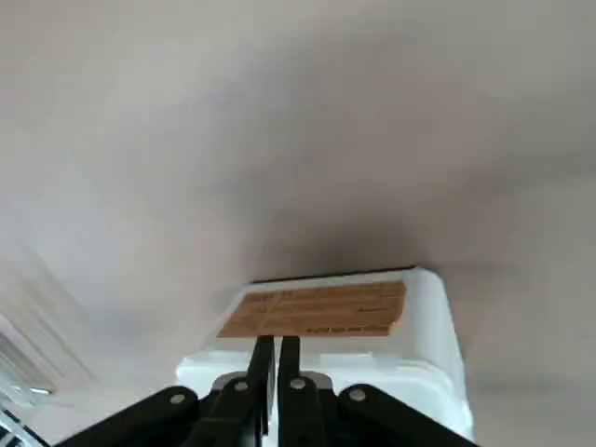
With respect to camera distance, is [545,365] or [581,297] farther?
[545,365]

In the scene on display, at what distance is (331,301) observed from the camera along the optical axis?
11.92 inches

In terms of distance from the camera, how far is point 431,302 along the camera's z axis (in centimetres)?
27.0

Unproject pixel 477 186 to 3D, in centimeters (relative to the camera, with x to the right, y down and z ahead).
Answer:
(12.5, -2.7, 25.1)

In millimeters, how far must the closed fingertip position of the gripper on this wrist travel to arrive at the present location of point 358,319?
124

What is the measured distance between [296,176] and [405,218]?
9.3 centimetres

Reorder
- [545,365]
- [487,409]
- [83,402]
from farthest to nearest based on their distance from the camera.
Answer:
[83,402]
[487,409]
[545,365]

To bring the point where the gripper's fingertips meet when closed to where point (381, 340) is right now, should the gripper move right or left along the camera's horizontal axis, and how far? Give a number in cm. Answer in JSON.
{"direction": "right", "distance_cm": 6.3}

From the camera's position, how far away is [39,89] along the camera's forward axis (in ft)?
1.098

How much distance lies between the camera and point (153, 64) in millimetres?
281

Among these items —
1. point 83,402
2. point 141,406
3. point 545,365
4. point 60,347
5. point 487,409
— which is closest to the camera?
point 141,406

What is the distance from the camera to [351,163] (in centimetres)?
27.3

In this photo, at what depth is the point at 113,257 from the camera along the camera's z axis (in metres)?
0.442

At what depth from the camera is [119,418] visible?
0.094 meters

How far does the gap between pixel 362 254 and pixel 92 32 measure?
28.5 cm

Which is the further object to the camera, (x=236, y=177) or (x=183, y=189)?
(x=183, y=189)

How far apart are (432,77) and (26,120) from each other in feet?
1.262

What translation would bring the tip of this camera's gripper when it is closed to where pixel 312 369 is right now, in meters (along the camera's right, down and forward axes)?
(0.017, 0.042, 0.085)

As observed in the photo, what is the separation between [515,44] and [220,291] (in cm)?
34.4

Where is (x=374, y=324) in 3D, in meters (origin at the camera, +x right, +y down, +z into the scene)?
(0.054, 0.071, 0.256)

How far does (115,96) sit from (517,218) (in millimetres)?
336

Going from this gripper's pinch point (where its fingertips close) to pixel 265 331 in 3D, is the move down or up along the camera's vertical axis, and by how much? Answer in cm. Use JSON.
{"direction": "down", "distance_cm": 3.3}

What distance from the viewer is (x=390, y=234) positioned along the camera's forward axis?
0.969ft

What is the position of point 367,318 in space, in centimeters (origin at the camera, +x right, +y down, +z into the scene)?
(5.0, 6.9, 26.6)

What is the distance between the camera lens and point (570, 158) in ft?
0.730

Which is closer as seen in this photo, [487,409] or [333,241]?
[333,241]

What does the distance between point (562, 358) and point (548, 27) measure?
26.3 centimetres
